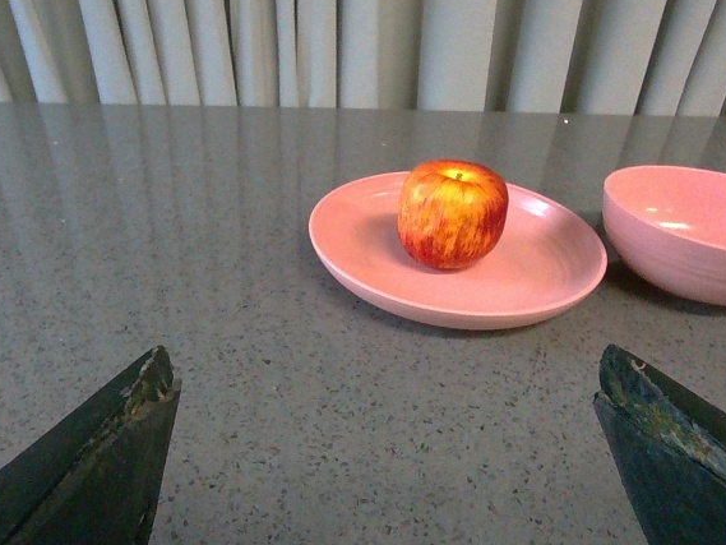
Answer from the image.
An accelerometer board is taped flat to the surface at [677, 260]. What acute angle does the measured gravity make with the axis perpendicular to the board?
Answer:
73°
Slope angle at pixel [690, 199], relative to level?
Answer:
66°
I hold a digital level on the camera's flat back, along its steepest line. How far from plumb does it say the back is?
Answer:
32°
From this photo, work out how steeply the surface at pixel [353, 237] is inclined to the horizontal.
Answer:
23°
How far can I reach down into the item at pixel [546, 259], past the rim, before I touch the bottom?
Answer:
2.3 cm
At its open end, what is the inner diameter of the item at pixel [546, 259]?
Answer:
18.3 cm
